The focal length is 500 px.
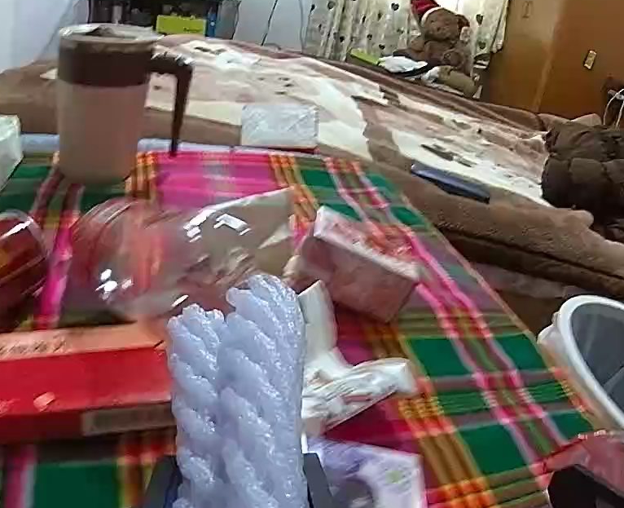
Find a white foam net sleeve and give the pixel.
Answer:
(242, 431)

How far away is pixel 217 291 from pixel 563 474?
15.1cm

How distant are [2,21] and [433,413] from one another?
2.011 meters

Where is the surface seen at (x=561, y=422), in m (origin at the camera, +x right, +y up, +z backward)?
(0.159, -0.096, -0.274)

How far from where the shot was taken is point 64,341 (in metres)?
0.213

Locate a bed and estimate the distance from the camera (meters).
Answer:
(486,146), 1.321 meters

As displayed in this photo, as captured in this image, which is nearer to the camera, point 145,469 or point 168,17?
point 145,469

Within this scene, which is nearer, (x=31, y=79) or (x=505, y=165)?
(x=31, y=79)

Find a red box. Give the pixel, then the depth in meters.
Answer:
(54, 382), 0.188 meters

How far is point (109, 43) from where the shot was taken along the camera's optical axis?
1.150 ft

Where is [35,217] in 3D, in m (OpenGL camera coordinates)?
(-0.203, 0.034, -0.336)

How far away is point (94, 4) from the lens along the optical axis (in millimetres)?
2181

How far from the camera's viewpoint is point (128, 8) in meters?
2.271

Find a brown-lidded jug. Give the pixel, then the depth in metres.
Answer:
[100,104], 0.374 metres

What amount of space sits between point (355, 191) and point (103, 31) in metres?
0.284

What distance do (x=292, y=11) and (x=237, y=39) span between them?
340 mm

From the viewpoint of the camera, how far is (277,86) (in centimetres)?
123.3

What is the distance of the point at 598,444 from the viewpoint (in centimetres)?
15.4

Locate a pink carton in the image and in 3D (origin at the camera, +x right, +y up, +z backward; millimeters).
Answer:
[365, 267], at (32, -8, -297)

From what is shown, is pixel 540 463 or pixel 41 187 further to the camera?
pixel 41 187

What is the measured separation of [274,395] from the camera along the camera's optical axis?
110mm

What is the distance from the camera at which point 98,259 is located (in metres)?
0.234

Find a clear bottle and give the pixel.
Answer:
(153, 261)
